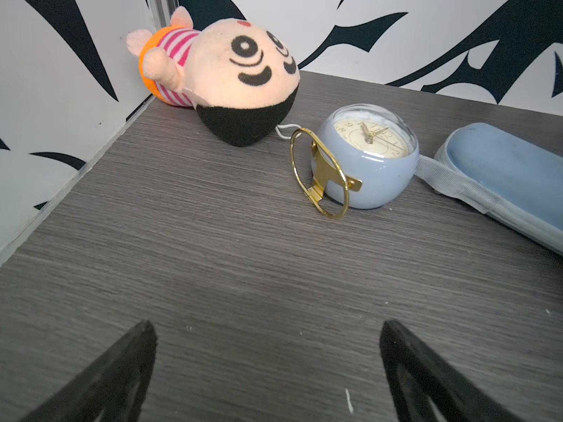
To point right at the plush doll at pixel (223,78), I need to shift 3.5 cm left and 8.5 cm up.
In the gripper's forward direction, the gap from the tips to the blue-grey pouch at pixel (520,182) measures 11.5 cm.
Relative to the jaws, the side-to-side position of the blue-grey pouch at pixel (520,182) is 20.7 cm right.
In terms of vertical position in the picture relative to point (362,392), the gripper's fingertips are further up.
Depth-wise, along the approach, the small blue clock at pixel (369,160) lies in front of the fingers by 10.8 cm.
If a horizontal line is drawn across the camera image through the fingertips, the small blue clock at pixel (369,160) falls above it.
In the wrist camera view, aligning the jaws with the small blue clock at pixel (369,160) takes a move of 7.9 cm right and 3.5 cm up.
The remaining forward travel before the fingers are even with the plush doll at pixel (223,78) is 16.4 cm.
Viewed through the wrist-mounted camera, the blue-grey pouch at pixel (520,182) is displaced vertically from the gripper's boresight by 1.5 cm up.
